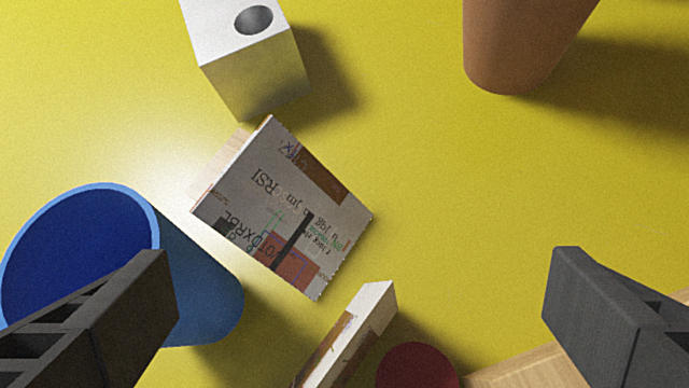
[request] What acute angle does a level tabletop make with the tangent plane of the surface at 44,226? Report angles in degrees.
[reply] approximately 85°
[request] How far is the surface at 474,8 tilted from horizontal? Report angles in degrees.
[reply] approximately 83°
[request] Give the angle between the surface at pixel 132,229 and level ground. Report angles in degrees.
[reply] approximately 85°
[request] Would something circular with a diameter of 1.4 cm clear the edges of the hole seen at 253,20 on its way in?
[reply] yes
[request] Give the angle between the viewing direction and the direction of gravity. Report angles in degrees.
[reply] approximately 26°
